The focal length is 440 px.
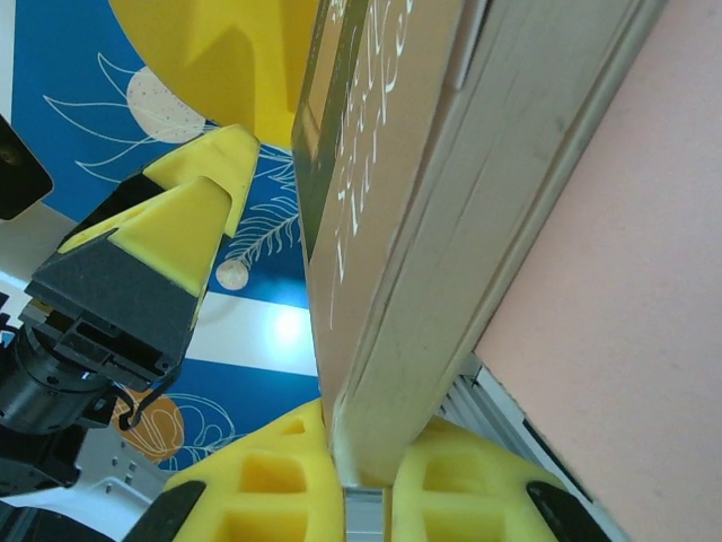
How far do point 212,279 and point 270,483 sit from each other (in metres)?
0.65

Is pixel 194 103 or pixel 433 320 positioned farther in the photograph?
pixel 194 103

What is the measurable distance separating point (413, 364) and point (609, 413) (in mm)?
28

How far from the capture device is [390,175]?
66 millimetres

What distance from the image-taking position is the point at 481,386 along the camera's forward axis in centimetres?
75.8

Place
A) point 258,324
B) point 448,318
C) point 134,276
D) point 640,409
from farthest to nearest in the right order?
point 258,324, point 134,276, point 448,318, point 640,409

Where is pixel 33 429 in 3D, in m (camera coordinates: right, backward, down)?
(-0.184, -0.248, 0.090)

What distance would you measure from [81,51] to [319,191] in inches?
23.28

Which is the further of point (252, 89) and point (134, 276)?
point (252, 89)

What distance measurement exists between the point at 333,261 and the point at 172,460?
847mm

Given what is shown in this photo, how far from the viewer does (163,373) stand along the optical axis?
0.19 m

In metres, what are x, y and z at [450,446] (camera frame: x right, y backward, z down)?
(0.015, -0.073, 0.029)

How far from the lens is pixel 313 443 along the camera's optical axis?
2.93 inches

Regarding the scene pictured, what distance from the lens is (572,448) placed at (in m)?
0.05

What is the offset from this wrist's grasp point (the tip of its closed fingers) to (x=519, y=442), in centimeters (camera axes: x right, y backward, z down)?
(23.0, -54.0, 21.2)

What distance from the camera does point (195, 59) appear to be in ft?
0.78

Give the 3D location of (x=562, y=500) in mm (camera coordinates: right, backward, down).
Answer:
(27, -58, 30)

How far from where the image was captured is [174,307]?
6.44 inches

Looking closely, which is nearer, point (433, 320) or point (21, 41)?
point (433, 320)

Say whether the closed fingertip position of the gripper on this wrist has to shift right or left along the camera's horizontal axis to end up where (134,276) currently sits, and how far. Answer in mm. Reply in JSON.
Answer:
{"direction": "left", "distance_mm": 80}

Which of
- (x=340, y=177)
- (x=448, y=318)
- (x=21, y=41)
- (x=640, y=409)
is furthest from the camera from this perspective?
(x=21, y=41)

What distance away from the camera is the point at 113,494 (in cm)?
33.1

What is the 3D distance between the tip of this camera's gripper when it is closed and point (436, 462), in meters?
0.03

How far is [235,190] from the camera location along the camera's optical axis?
9.30 inches

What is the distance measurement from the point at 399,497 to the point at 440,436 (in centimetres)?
1.9

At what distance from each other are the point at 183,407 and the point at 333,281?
0.77 m

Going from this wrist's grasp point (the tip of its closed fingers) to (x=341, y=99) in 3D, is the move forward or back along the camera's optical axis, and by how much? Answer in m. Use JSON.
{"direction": "forward", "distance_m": 0.024}
